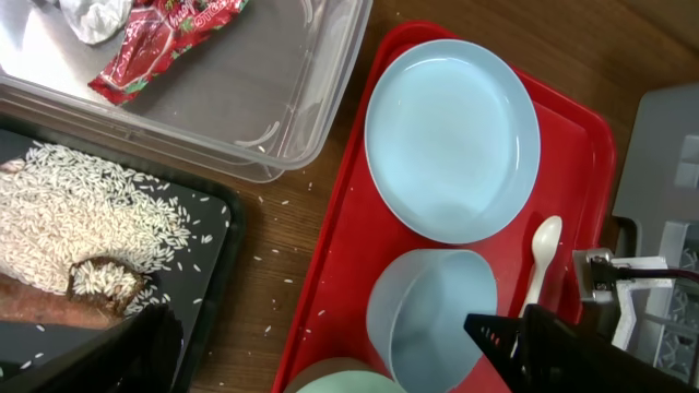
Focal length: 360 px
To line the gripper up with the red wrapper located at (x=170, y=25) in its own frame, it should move 12.8 cm to the left and 7.2 cm up.
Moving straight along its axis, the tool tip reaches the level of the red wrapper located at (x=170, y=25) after 20.8 cm.
